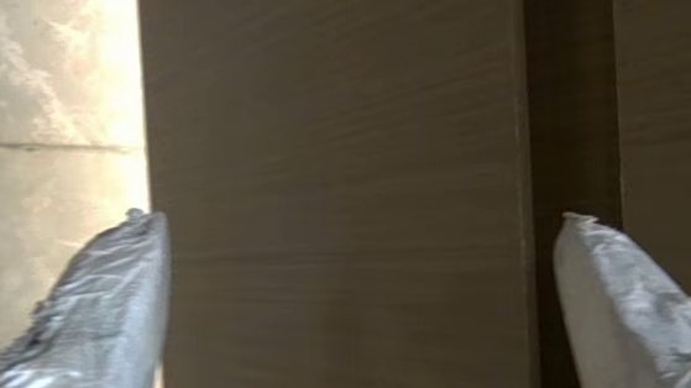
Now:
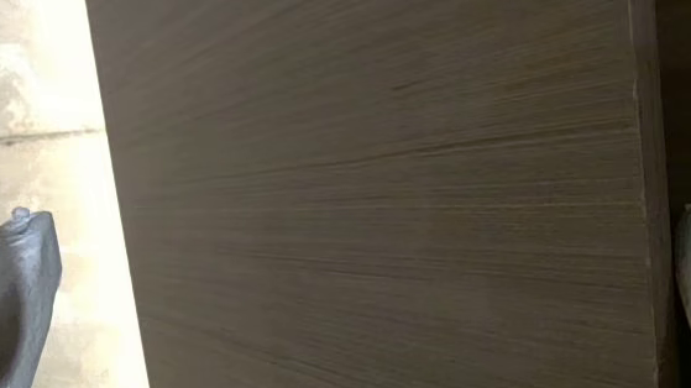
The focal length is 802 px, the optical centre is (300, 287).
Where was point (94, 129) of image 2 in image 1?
[103, 144]
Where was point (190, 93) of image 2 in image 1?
[250, 81]
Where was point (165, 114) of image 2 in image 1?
[224, 98]
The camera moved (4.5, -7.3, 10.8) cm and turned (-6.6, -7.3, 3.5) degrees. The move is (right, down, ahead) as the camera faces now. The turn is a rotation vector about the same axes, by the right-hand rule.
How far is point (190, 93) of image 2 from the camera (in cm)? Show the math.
Match in image 1: (250, 81)
Lens distortion: small
Without the rotation = (250, 81) rotated by (6.6, 7.3, -3.5) degrees = (337, -20)
Shift in x = 337 − 190 = 147 px
Pixels from centre = 337 − 300 = 37 px
Depth = (focal length × move right − pixels from centre × move ahead) / shift = (802 × 4.5 − 37 × 10.8) / 147 = (3609 − 399.6) / 147 = 3209.4 / 147 = 21.8 cm
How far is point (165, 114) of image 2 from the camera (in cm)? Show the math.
Match in image 1: (224, 98)
Lens distortion: small
Without the rotation = (224, 98) rotated by (6.6, 7.3, -3.5) degrees = (311, 1)
Shift in x = 311 − 165 = 146 px
Pixels from centre = 311 − 300 = 11 px
Depth = (focal length × move right − pixels from centre × move ahead) / shift = (802 × 4.5 − 11 × 10.8) / 146 = (3609 − 118.8) / 146 = 3490.2 / 146 = 23.9 cm
